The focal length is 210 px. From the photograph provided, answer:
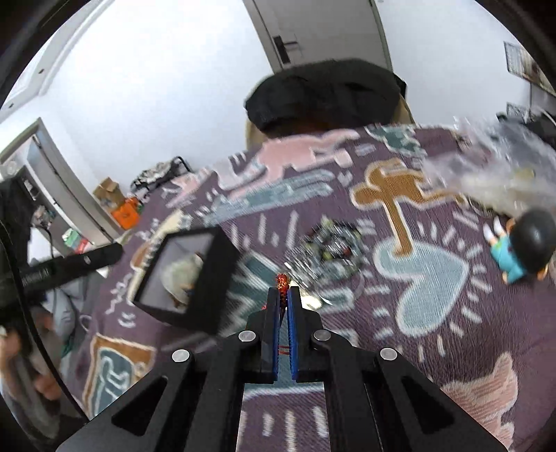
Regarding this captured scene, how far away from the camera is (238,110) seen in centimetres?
141.4

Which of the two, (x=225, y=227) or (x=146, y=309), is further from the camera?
(x=225, y=227)

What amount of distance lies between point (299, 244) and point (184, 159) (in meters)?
1.87

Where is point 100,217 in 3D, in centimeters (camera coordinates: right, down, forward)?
(-228.7, -27.7, 197.5)

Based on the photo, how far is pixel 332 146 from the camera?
15.26 inches

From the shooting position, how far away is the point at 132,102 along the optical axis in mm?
1229

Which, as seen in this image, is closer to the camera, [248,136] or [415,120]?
[248,136]

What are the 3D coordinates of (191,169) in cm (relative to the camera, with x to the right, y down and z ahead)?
(-83.6, -65.6, 180.5)

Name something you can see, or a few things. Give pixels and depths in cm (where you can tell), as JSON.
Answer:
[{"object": "crumpled clear plastic bag", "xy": [487, 167]}, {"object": "small doll", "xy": [521, 250]}, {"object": "box", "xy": [215, 278], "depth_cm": 22.8}, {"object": "red string bracelet", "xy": [282, 281]}]

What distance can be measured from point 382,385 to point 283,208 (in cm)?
28.3

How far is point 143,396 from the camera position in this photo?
4.4cm

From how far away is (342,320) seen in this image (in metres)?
0.19

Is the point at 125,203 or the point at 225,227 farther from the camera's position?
the point at 125,203

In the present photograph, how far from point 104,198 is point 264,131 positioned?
2.41 meters

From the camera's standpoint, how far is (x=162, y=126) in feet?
4.76

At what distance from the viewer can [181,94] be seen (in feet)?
4.14

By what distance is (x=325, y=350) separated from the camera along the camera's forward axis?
0.237 ft

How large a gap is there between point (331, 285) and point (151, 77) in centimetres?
194.3
